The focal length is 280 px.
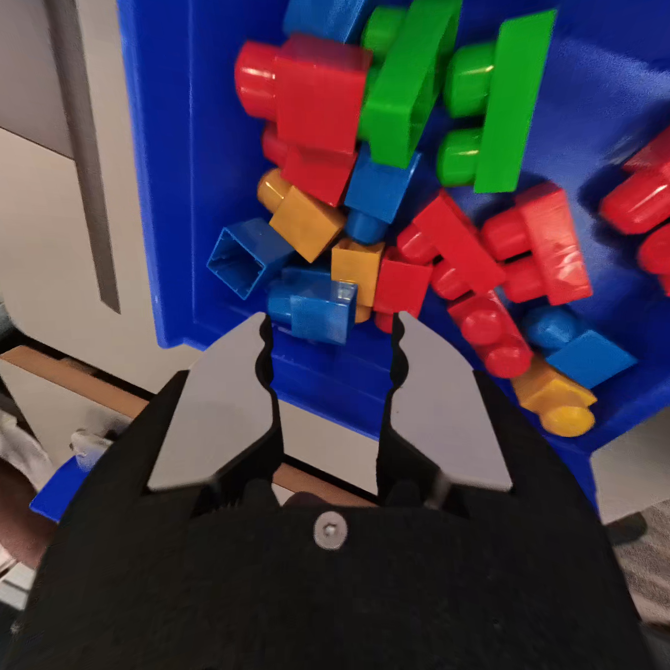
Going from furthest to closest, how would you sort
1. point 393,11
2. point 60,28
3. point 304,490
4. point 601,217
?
point 304,490
point 60,28
point 601,217
point 393,11

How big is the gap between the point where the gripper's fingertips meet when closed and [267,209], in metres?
0.096

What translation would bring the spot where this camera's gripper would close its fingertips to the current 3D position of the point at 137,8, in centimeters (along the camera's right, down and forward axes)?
(-6.2, -9.5, -5.3)

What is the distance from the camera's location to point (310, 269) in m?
0.197

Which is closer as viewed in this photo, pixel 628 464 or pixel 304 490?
pixel 628 464

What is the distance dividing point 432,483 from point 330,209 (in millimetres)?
169

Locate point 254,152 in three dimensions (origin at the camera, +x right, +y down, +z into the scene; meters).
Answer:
(-0.048, -0.109, 0.167)

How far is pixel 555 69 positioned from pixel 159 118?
0.186m

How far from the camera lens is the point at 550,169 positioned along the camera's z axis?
0.159 m

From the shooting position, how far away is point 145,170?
0.116 meters

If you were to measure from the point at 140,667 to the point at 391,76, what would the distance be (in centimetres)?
17.3

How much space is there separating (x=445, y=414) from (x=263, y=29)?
190mm

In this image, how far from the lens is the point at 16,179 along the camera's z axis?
259 mm

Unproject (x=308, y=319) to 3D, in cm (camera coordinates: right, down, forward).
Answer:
(-1.7, -1.0, 17.8)

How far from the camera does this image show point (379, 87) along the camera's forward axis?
0.114 m

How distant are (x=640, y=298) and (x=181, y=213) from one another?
10.98 inches

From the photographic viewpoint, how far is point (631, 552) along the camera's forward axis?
4.648 feet

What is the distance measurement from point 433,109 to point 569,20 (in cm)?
6.2

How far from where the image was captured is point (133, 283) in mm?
290

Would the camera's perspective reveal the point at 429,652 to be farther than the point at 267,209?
No

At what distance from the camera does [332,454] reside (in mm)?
358

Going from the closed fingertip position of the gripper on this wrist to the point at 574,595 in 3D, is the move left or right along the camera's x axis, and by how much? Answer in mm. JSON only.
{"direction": "right", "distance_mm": 39}

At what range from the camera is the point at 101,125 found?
21.4cm

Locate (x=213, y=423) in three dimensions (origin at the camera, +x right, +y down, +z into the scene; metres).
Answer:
(-0.032, 0.023, 0.073)

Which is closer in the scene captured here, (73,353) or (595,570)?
(595,570)

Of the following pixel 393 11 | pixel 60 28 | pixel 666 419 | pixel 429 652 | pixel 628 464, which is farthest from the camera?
pixel 628 464

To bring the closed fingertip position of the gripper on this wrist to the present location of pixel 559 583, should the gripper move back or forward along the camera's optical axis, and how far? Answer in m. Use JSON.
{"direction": "back", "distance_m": 0.097}
